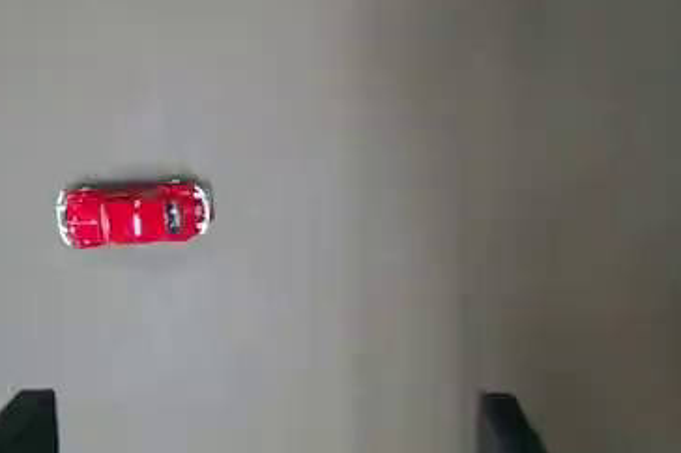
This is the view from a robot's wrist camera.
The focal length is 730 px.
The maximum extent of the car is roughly 11.8 cm.
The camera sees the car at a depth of 54.4 cm.
